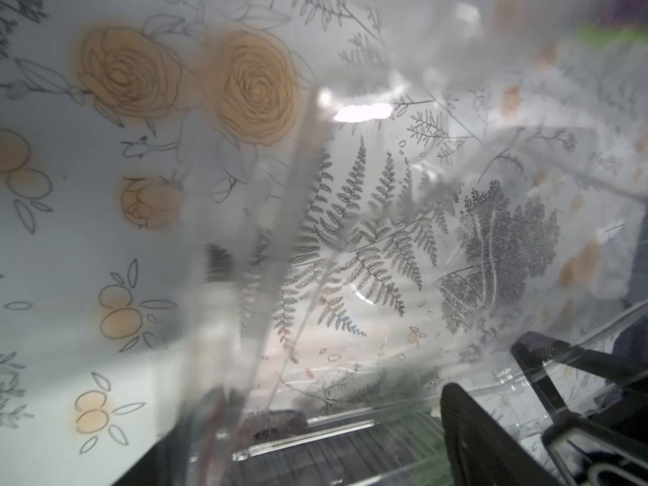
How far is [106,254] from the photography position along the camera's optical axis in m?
0.10

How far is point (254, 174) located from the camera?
0.12 metres

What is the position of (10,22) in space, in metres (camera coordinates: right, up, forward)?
(-0.089, 0.059, 0.080)

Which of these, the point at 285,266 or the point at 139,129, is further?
the point at 285,266

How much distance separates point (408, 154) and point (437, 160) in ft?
0.08

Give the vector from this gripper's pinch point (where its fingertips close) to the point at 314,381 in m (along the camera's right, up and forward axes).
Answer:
(-0.007, -0.021, 0.054)

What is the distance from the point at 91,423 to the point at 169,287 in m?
0.06

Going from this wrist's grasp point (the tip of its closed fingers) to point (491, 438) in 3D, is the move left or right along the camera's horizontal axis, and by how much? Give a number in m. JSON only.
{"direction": "right", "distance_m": 0.040}

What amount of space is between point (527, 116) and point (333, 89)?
16.1cm

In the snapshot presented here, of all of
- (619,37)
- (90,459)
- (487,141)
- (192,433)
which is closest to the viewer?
(192,433)

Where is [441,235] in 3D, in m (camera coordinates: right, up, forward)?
(0.077, 0.005, 0.176)

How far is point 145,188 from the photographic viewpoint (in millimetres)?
101

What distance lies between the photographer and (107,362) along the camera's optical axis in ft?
0.34

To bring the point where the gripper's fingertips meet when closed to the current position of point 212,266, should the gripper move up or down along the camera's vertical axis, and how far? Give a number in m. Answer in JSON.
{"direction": "up", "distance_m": 0.041}

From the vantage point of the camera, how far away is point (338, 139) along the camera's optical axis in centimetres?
13.2

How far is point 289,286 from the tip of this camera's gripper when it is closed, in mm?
52

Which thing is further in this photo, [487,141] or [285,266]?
[487,141]

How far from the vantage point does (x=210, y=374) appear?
12.3 centimetres

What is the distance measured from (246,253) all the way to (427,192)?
11.1 cm

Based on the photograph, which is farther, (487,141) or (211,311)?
(487,141)

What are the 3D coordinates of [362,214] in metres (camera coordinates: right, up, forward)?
(0.021, 0.015, 0.145)

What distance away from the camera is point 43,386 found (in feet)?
0.32

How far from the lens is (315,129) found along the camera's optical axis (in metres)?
0.13

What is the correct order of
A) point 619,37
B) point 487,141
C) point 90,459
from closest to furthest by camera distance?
point 90,459
point 487,141
point 619,37

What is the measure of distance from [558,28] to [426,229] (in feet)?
0.58

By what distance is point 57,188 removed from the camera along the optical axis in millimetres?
91

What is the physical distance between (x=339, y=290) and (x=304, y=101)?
0.289 feet
